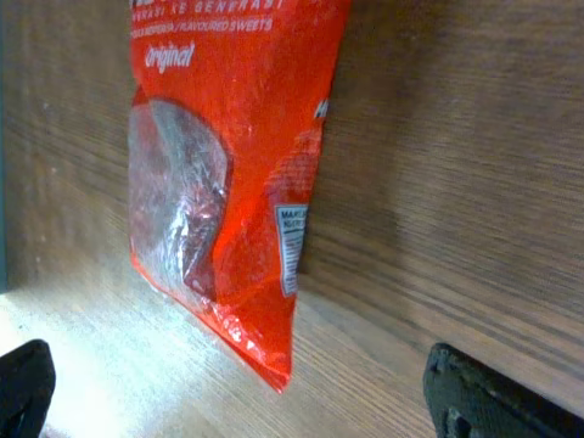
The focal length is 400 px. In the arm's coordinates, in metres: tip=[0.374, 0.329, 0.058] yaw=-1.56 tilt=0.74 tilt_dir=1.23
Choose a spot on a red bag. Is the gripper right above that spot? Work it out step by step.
Red bag: at (234, 56)
Spot straight below the gripper: (357, 287)
Offset right in the picture ≈ -0.026 m
Offset up in the picture ≈ 0.077 m
Picture right, in the arm's axes = (cos(yaw), sin(yaw)) = (cos(-1.56), sin(-1.56)) = (0.011, -1.000)
Picture up, in the arm's axes = (-sin(yaw), cos(yaw)) = (1.000, 0.011)
Move = offset right · picture right + offset up · picture up = -0.026 · (0.011, -1.000) + 0.077 · (1.000, 0.011) = (0.077, 0.027) m
Goal = tip + move = (0.374, 0.329) + (0.077, 0.027) = (0.451, 0.356) m
Length of the move = √(0.077² + 0.027²) = 0.082 m
Lined up (within 0.02 m)? 0.082 ≥ 0.02, so no
